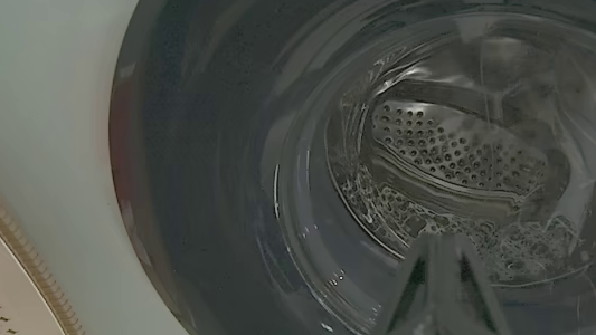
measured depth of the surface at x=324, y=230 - 43.7 centimetres
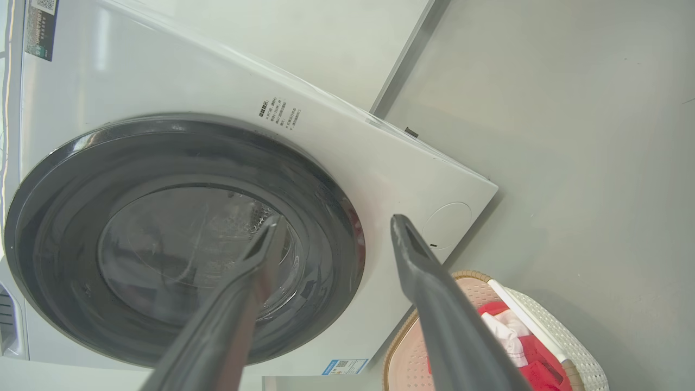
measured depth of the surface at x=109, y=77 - 29.0 centimetres
